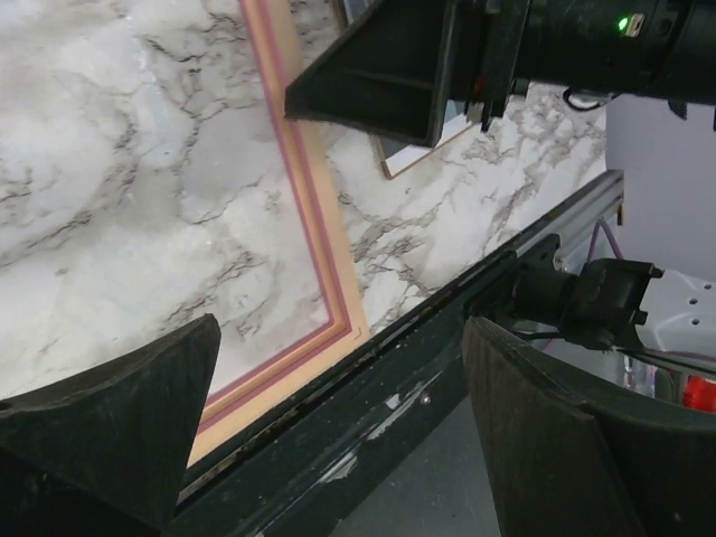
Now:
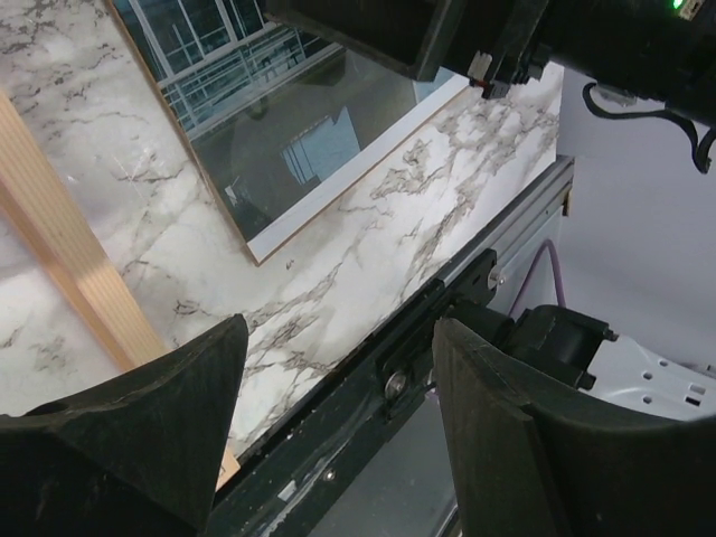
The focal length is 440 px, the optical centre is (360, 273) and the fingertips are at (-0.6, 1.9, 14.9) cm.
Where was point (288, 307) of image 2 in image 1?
[404, 224]
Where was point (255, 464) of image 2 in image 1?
[372, 362]
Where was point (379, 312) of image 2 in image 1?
[467, 258]
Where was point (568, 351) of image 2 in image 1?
[624, 297]
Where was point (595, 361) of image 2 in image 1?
[645, 299]
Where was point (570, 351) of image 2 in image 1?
[625, 296]
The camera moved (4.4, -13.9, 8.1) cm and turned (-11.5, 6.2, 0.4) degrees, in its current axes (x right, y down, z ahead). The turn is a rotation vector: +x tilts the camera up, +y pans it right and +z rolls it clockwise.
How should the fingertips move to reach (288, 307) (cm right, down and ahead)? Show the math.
Same point in image 1: (404, 224)
Lens distortion: small
Corrected for the turn = (404, 224) rotated by (11.5, -6.2, -0.4) degrees = (356, 132)
Disparity in y = 132 - 307 = -175 px
Pixels from centre = 132 - 273 = -141 px
Depth = (focal length * move down - pixels from centre * move ahead) / disparity = (440 * (-13.9) - (-141) * 8.1) / (-175) = (-6116 - (-1142.1)) / (-175) = -4973.9 / (-175) = 28.4 cm
Right of the camera = (x - centre x) * depth / focal length = (288 - 360) * 28.4 / 440 = -4.6 cm
Down from the camera = (y - centre y) * depth / focal length = (307 - 273) * 28.4 / 440 = 2.2 cm
Offset = (right, down, depth) - fingertips = (-4.6, 2.2, 28.4) - (-0.6, 1.9, 14.9) = (-4.0, 0.3, 13.5) cm
Would the fingertips close on that exact spot? no
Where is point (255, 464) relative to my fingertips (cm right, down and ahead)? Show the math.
Same point in image 1: (372, 362)
Lens distortion: small
Corrected for the turn = (372, 362) rotated by (11.5, -6.2, -0.4) degrees = (325, 273)
Disparity in y = 273 - 464 = -191 px
Pixels from centre = 273 - 273 = 0 px
Depth = (focal length * move down - pixels from centre * move ahead) / disparity = (440 * (-13.9) - 0 * 8.1) / (-191) = (-6116 - 0) / (-191) = -6116 / (-191) = 32.0 cm
Right of the camera = (x - centre x) * depth / focal length = (255 - 360) * 32.0 / 440 = -7.6 cm
Down from the camera = (y - centre y) * depth / focal length = (464 - 273) * 32.0 / 440 = 13.9 cm
Offset = (right, down, depth) - fingertips = (-7.6, 13.9, 32.0) - (-0.6, 1.9, 14.9) = (-7.0, 12.0, 17.1) cm
Would the fingertips close on that exact spot? no
